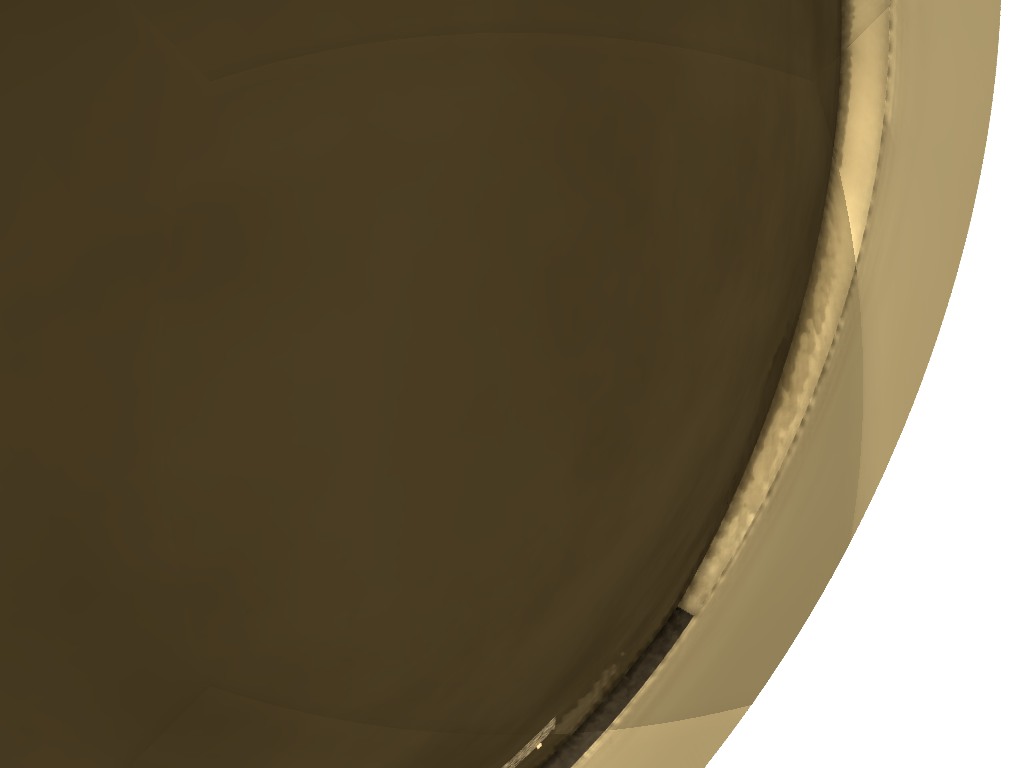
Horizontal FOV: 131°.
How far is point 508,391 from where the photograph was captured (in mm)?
166

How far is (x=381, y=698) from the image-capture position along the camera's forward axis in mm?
192

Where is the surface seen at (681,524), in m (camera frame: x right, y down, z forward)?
(0.266, 0.221, 0.644)

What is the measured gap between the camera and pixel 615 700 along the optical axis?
1.600 metres

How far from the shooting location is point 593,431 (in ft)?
0.779

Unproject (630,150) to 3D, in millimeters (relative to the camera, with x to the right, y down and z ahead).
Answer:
(49, -96, 162)

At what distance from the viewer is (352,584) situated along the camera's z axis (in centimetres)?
14.3

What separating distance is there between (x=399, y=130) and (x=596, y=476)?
0.226 metres

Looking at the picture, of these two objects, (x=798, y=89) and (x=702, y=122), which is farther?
(x=798, y=89)

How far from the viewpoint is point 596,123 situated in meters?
0.140

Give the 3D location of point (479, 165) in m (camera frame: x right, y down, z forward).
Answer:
(-0.009, -0.061, 0.114)

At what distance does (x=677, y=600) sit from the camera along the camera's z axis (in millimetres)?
1641

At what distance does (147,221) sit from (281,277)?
0.108 ft

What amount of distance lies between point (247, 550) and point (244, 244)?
0.082 metres

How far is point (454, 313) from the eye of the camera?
0.130 m

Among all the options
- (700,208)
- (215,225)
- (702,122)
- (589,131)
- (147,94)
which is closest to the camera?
(147,94)

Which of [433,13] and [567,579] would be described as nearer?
[433,13]

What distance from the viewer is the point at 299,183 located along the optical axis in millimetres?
81

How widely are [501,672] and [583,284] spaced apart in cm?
31.1

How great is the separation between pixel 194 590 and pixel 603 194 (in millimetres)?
193

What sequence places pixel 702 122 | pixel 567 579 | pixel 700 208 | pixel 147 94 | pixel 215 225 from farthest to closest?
pixel 567 579
pixel 700 208
pixel 702 122
pixel 215 225
pixel 147 94

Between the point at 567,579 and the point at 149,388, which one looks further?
the point at 567,579

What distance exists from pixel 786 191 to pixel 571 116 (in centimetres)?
41.5
